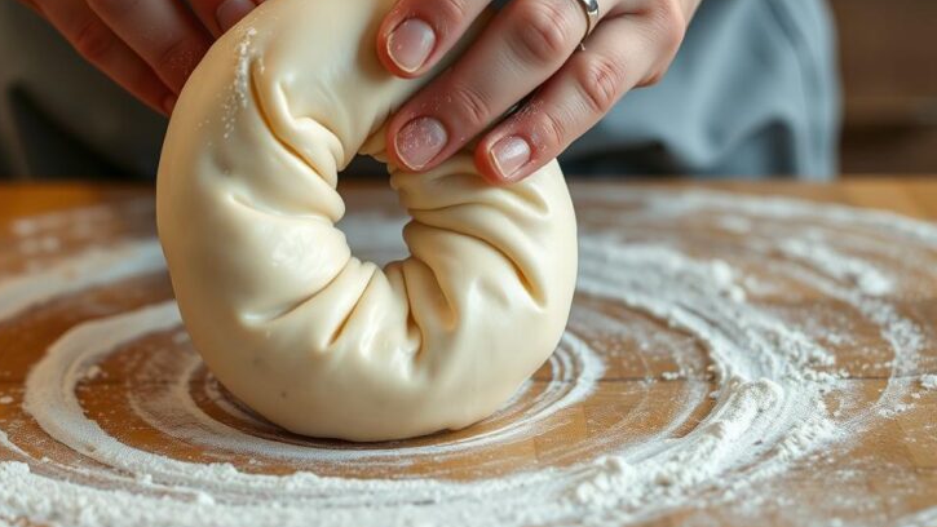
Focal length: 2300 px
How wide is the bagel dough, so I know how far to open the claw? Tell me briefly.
Around 131mm across.
